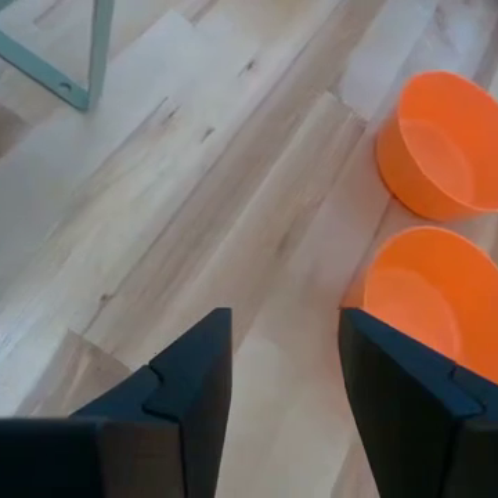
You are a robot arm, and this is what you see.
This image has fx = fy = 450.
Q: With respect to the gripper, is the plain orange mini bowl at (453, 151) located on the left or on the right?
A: Confirmed: right.
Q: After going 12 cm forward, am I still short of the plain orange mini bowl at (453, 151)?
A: Yes
